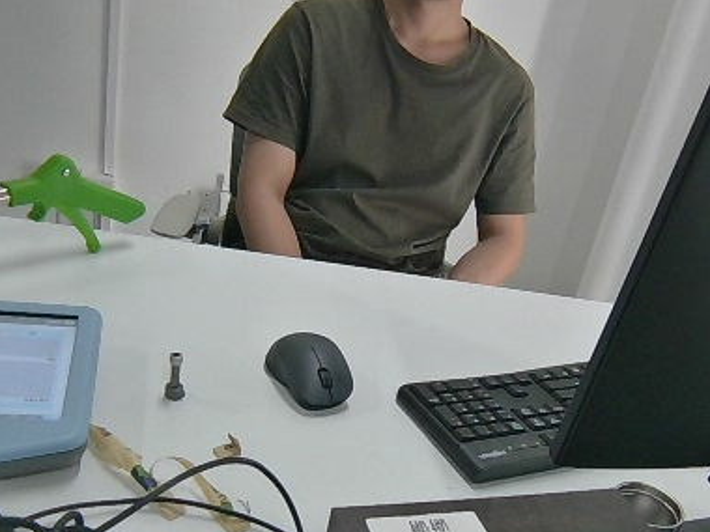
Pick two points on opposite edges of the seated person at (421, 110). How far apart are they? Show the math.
True size ≈ 49.9 cm
Opposite edges: (227, 108), (533, 112)
Size in the image = √((533 − 227)² + (112 − 108)²) = 306 px
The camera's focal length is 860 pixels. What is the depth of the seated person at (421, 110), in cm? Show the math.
Distance from the camera = focal length × true size / size in the image = 860 × 49.9 / 306 = 140.2 cm
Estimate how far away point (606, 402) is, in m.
0.51
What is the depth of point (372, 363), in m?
0.88
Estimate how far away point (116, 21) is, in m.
2.00
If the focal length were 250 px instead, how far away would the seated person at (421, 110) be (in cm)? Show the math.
Distance from the camera = focal length × true size / size in the image = 250 × 49.9 / 306 = 40.8 cm
